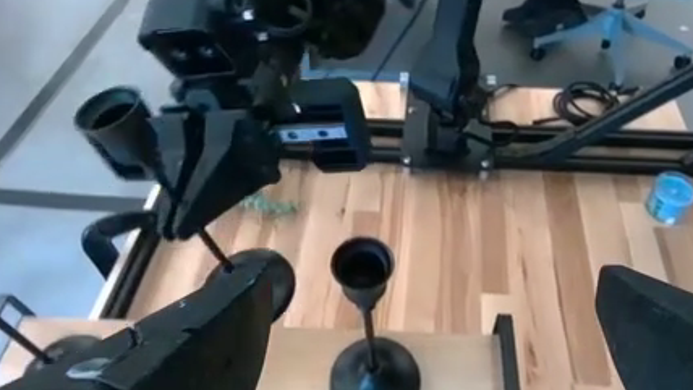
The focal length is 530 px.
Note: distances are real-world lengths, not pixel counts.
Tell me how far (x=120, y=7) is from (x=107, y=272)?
2514 millimetres

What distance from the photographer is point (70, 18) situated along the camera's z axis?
2.76m

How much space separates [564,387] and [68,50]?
2698 millimetres

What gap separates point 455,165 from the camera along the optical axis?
0.72 m

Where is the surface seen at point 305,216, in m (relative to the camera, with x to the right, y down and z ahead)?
(-0.053, 0.028, 0.698)

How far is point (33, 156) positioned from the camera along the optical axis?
210.1 cm

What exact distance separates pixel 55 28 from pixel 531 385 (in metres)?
2.90

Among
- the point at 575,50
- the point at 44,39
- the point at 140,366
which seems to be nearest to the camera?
the point at 140,366

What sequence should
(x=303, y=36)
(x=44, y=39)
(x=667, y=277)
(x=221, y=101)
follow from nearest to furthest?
(x=221, y=101) → (x=303, y=36) → (x=667, y=277) → (x=44, y=39)

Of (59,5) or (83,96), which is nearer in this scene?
(83,96)

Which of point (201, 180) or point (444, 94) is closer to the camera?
point (201, 180)

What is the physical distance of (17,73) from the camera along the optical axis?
97.58 inches

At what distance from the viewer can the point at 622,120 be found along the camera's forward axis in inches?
25.04

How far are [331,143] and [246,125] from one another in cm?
5.2

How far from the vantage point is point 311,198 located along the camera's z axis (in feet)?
2.35

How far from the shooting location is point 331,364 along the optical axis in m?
0.41

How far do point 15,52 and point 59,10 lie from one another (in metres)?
0.37

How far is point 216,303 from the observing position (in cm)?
8.7

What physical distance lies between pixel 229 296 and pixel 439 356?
0.34 m

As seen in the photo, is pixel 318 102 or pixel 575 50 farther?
pixel 575 50

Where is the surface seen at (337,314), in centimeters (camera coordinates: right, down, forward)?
(-0.9, 13.7, 59.7)

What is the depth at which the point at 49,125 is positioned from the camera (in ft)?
7.27

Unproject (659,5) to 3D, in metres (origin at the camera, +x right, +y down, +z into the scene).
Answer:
(1.545, -0.936, 2.470)
